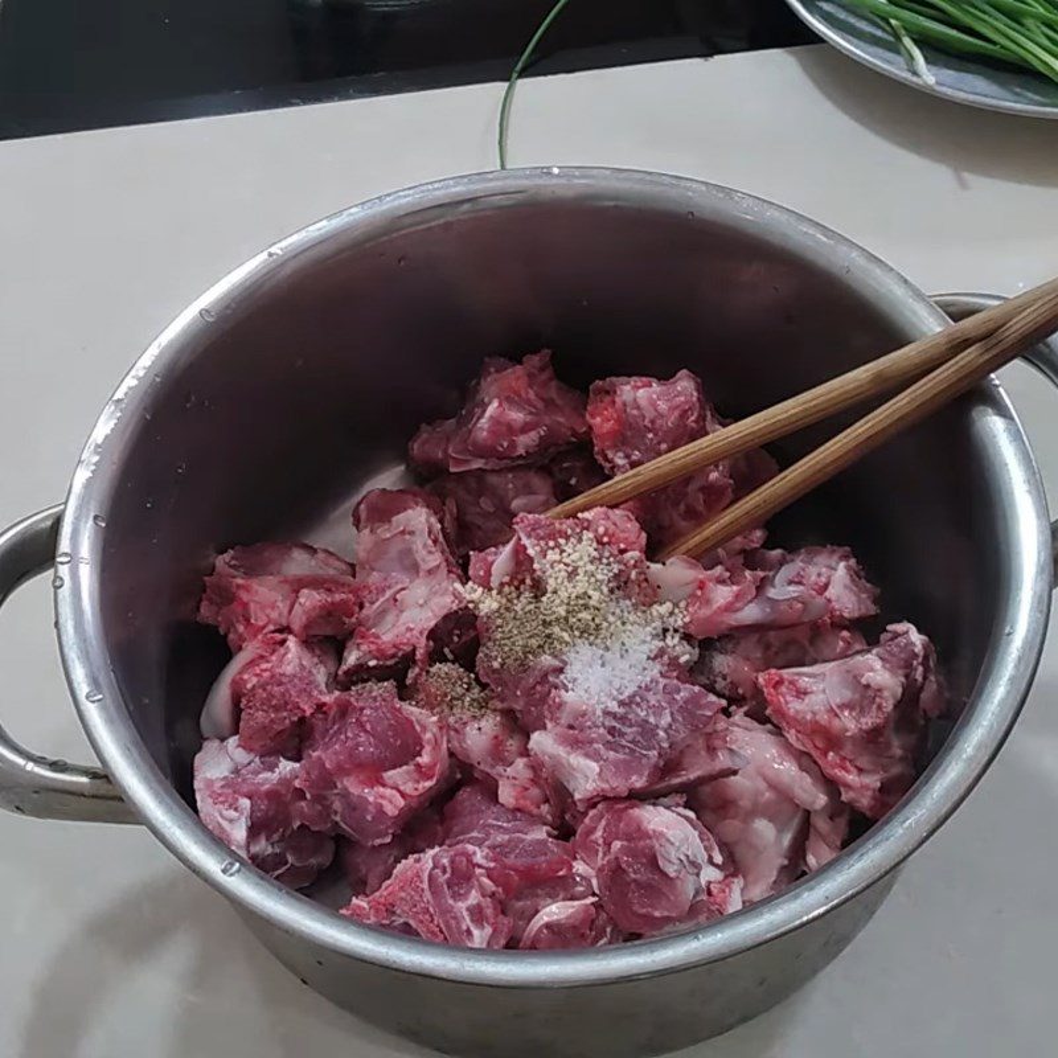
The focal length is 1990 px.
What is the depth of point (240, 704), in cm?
54.2
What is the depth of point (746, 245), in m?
0.546
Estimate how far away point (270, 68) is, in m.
0.743
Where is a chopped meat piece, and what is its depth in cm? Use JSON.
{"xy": [593, 657], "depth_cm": 52.2}
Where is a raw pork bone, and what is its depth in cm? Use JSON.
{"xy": [488, 885], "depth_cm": 48.7}
